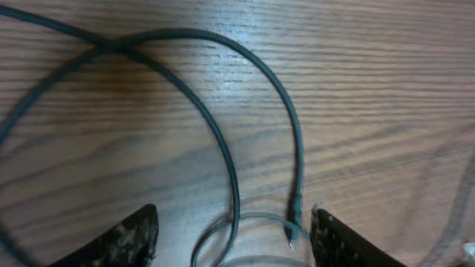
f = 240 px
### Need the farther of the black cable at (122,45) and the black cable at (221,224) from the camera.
black cable at (221,224)

